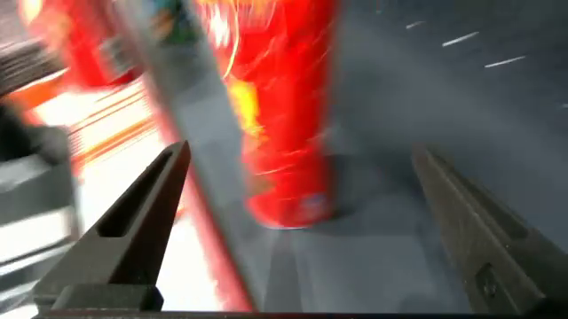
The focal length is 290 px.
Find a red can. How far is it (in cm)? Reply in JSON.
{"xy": [69, 23], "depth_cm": 24.5}
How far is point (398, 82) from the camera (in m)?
0.338
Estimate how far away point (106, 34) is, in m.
0.263
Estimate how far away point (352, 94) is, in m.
0.336
